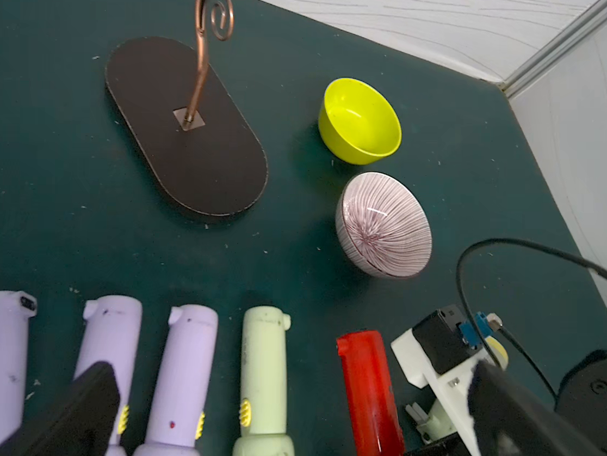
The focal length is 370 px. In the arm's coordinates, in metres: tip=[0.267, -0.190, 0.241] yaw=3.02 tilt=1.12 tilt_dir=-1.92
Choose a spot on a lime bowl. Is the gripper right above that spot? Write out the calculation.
Lime bowl: pixel (358, 122)
Spot straight below the gripper: (167, 421)
Offset right in the picture ~ 0.196 m
Offset up in the picture ~ 0.330 m
Picture right, in the arm's axes = (cos(yaw), sin(yaw)) = (cos(3.02), sin(3.02)) = (-0.993, 0.121)
Picture up, in the arm's axes = (-sin(yaw), cos(yaw)) = (-0.121, -0.993)
Move = offset right * picture right + offset up * picture up = 0.196 * (-0.993, 0.121) + 0.330 * (-0.121, -0.993) = (-0.235, -0.304) m
Target = tip + move = (0.267, -0.190) + (-0.235, -0.304) = (0.032, -0.494) m
Length of the move = sqrt((-0.235)**2 + (-0.304)**2) = 0.384 m
Lined up (within 0.02 m)? 0.384 >= 0.02, so no
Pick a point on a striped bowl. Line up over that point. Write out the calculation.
Striped bowl: pixel (380, 215)
Spot straight below the gripper: (167, 421)
Offset right in the picture ~ 0.208 m
Offset up in the picture ~ 0.196 m
Picture right, in the arm's axes = (cos(yaw), sin(yaw)) = (cos(3.02), sin(3.02)) = (-0.993, 0.121)
Picture up, in the arm's axes = (-sin(yaw), cos(yaw)) = (-0.121, -0.993)
Move = offset right * picture right + offset up * picture up = 0.208 * (-0.993, 0.121) + 0.196 * (-0.121, -0.993) = (-0.230, -0.169) m
Target = tip + move = (0.267, -0.190) + (-0.230, -0.169) = (0.037, -0.359) m
Length of the move = sqrt((-0.230)**2 + (-0.169)**2) = 0.285 m
Lined up before the move (within 0.02 m)? 0.285 >= 0.02, so no
